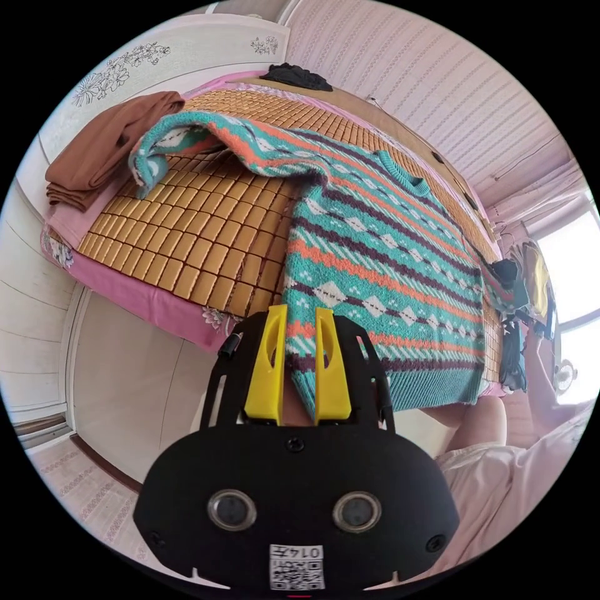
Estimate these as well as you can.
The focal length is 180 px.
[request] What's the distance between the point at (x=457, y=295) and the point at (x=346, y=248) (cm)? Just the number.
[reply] 33.1
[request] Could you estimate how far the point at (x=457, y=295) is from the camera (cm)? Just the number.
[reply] 32.4
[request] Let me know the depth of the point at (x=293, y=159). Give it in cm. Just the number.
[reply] 21.4
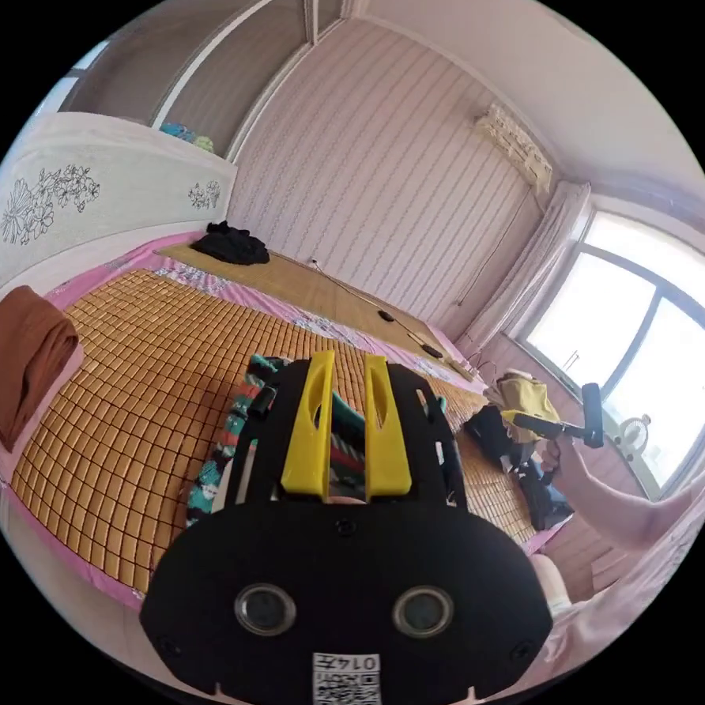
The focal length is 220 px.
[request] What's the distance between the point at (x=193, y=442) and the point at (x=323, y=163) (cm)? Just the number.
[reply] 184.3
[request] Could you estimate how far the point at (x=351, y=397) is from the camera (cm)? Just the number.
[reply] 62.0
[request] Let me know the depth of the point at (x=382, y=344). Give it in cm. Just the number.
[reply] 108.3
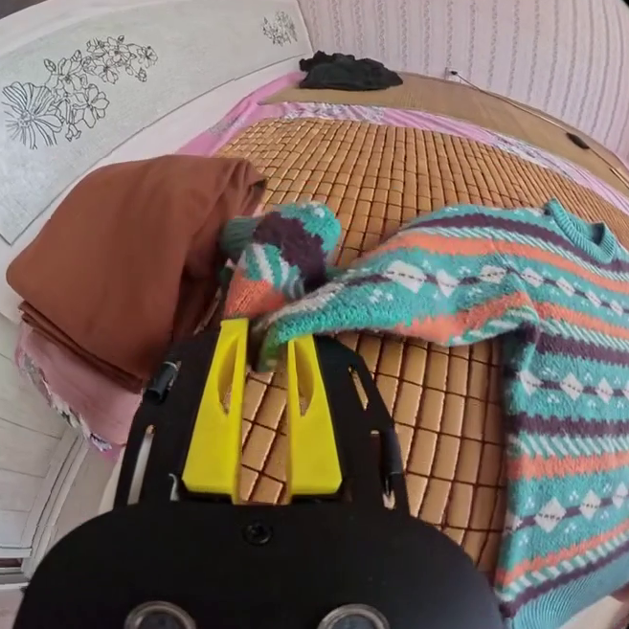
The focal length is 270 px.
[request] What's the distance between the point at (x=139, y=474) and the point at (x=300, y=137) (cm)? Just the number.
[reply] 69.6
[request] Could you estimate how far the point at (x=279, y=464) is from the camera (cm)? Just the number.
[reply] 20.6
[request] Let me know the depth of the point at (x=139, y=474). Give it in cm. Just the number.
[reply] 5.3
